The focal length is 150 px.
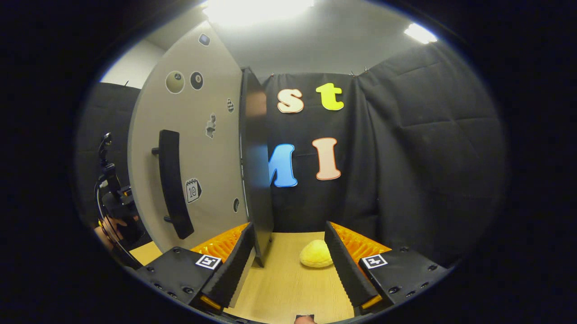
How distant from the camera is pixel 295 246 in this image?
2.278 feet

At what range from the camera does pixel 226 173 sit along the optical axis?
1.096 ft

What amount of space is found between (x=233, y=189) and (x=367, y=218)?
852 millimetres

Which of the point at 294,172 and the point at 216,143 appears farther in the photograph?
the point at 294,172

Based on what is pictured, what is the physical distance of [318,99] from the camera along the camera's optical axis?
0.934 meters

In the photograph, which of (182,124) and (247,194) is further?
(247,194)

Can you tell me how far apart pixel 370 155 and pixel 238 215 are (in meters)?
0.823

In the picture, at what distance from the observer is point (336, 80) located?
932 mm

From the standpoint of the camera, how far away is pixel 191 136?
0.198m

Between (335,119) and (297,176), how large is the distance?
0.505 metres

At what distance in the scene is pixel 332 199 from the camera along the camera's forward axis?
0.873 meters

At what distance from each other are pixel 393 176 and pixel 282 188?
691 mm

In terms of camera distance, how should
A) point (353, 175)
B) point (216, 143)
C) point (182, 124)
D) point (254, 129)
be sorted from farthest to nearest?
1. point (353, 175)
2. point (254, 129)
3. point (216, 143)
4. point (182, 124)

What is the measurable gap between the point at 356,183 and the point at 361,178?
0.052 m

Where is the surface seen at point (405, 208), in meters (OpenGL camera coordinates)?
(0.650, -0.276, -0.581)

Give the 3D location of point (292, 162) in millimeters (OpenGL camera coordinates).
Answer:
(19, 20, -908)

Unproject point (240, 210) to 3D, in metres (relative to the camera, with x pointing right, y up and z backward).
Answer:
(-0.148, -0.154, -0.397)

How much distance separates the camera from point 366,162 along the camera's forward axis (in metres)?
0.810

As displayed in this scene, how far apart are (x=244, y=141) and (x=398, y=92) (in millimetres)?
907

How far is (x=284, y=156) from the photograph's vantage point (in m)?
0.912

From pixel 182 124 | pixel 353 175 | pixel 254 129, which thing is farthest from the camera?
pixel 353 175

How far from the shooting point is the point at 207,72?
20.8 centimetres

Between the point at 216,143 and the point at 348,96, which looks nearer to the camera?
the point at 216,143
